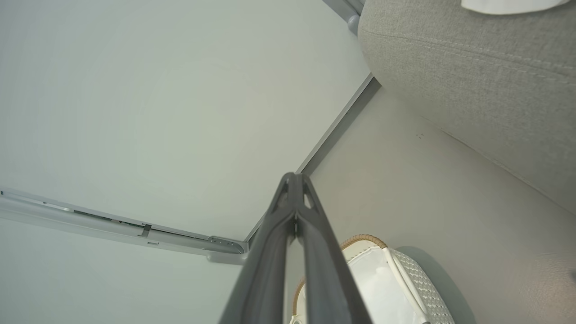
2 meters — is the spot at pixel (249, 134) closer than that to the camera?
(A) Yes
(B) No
(A) Yes
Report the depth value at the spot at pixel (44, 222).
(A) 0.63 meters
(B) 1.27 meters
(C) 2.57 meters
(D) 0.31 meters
(A) 0.63 meters
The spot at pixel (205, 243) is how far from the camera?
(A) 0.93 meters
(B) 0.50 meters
(A) 0.93 meters
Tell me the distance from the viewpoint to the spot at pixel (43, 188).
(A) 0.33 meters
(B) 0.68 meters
(B) 0.68 meters
